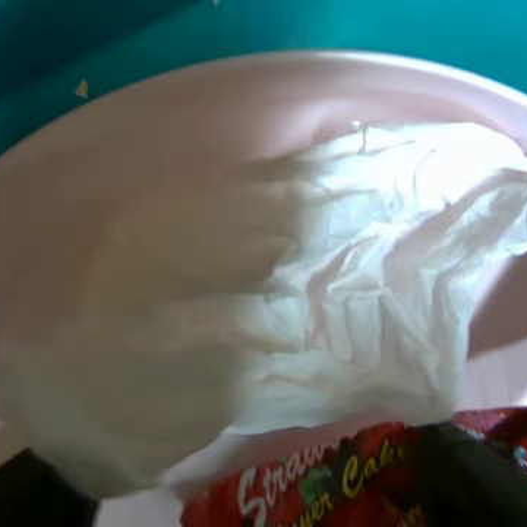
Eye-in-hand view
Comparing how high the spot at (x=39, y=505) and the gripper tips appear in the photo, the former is lower.
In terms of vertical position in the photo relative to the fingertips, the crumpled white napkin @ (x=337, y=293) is further up.
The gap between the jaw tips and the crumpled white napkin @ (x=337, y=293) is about 3 cm.
